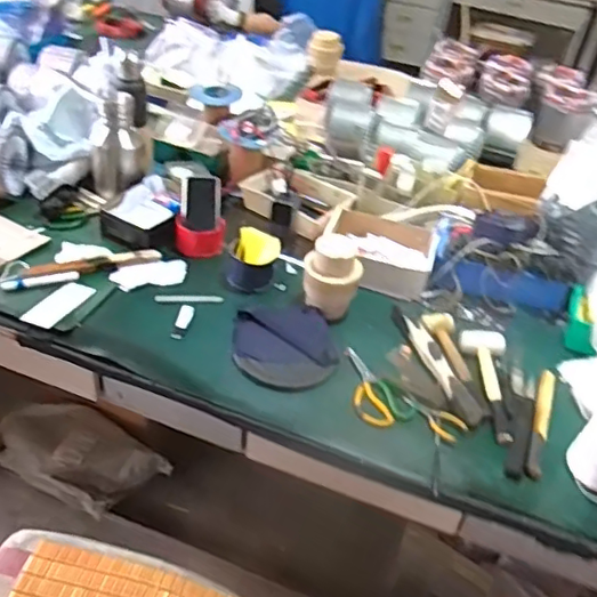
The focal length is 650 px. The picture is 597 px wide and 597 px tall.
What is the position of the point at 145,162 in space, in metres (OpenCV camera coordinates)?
(-0.371, -0.328, 1.610)

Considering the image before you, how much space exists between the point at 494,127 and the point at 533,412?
3.545 ft

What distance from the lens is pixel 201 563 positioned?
158.2 cm

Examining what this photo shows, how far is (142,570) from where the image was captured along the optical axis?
1.069 meters

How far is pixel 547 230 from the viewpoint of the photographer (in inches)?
55.59

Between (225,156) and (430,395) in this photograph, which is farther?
(225,156)

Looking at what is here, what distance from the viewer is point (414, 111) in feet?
6.370

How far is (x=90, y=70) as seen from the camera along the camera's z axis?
70.99 inches

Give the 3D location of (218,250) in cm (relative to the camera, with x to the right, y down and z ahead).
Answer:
(-17.7, -10.5, 145.9)

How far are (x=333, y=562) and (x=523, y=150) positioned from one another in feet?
4.305

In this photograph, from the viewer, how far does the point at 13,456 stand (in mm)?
1756

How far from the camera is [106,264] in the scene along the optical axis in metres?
1.384

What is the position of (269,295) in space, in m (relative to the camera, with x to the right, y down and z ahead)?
(-0.060, -0.006, 1.385)

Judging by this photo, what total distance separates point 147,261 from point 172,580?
651 mm

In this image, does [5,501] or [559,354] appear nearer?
[559,354]

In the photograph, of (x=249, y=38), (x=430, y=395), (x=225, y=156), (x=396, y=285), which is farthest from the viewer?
(x=249, y=38)

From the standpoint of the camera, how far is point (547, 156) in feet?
6.418

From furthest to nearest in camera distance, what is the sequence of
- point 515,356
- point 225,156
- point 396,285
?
1. point 225,156
2. point 396,285
3. point 515,356

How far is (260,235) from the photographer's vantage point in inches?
54.46

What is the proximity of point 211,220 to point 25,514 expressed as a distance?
97.2 centimetres

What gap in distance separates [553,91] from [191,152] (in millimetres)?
1188

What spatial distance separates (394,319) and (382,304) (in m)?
0.055
